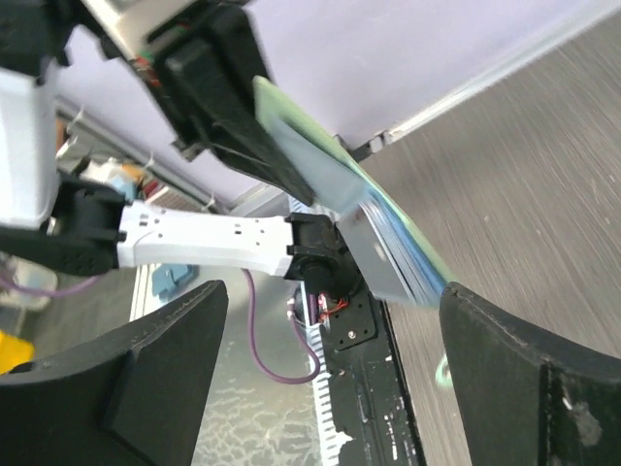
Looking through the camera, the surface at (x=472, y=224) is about 0.551 metres away.
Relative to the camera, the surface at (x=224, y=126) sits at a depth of 0.251 metres.
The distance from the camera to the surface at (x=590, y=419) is 0.058 metres.
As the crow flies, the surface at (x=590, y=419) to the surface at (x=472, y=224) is 0.525 metres.
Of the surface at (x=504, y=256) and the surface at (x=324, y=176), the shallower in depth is the surface at (x=324, y=176).
